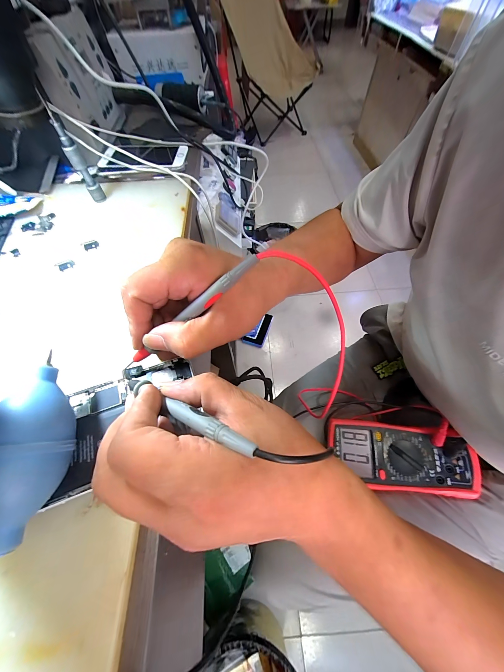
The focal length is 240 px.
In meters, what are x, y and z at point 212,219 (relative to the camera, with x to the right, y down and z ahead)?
(-0.068, -0.201, 0.413)

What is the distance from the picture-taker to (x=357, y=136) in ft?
6.184

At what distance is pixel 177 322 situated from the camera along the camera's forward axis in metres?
0.172

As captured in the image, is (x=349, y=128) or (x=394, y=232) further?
(x=349, y=128)

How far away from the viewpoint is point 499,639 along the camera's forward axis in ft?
0.429

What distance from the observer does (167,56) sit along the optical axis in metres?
0.510

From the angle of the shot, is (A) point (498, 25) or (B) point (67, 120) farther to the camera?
(B) point (67, 120)

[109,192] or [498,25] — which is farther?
[109,192]

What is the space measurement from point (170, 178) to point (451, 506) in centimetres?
59.2

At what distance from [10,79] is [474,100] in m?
0.438

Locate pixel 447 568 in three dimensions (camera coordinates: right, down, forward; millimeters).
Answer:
(118, 140, 144)

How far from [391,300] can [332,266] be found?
3.643 feet

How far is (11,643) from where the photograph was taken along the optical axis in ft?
0.433

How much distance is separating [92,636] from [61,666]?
0.015 meters

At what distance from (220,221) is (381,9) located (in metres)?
2.294

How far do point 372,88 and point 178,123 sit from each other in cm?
191.4

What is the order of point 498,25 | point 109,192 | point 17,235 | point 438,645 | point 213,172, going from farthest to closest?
1. point 213,172
2. point 109,192
3. point 17,235
4. point 498,25
5. point 438,645

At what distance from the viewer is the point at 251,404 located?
0.146 meters

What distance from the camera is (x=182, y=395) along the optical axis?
5.86 inches

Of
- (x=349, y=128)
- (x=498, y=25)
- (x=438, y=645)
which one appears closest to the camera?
(x=438, y=645)

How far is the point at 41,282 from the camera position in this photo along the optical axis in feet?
0.875

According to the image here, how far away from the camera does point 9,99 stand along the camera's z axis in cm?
25.9

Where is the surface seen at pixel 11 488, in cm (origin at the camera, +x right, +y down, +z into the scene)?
(-13.9, 8.8, 13.9)
